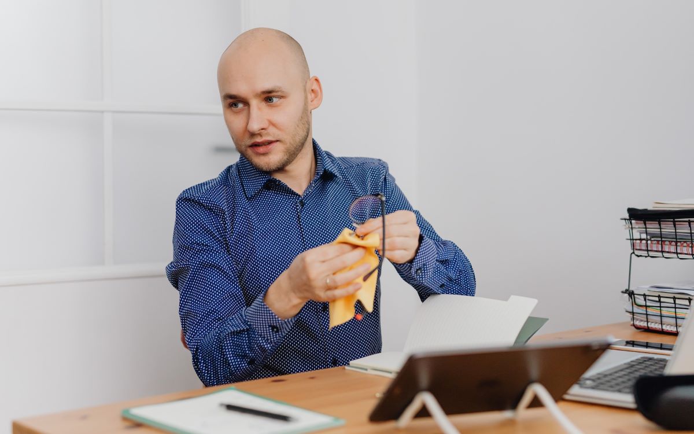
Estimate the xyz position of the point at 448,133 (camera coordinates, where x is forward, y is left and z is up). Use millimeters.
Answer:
(2623, -350, 286)

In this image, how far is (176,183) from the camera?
7.38ft

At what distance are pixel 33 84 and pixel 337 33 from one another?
1.02m

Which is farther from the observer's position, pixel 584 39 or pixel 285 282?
pixel 584 39

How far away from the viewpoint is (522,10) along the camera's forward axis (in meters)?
2.35

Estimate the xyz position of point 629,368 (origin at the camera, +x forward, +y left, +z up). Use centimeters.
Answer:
(124, -46, -25)

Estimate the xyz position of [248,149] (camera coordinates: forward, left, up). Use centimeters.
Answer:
(169, 22, 15)

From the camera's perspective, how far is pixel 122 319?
2.09 metres

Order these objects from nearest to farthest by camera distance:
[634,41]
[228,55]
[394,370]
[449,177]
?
[394,370], [228,55], [634,41], [449,177]

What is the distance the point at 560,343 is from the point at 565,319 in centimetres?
138

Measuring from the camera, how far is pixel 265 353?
141cm

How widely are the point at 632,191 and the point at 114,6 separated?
1.50m

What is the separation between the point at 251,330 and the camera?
139 centimetres

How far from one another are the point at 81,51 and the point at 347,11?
94 cm

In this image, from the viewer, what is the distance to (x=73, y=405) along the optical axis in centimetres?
201

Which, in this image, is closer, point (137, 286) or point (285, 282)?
point (285, 282)

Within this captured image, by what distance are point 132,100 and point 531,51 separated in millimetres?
1192

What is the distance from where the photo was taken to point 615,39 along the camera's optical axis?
82.3 inches

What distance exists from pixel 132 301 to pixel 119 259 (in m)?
0.13

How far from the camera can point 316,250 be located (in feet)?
4.05

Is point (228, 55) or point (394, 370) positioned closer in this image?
point (394, 370)

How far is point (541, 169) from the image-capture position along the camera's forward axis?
2293 millimetres

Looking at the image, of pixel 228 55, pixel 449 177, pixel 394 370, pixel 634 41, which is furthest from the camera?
pixel 449 177
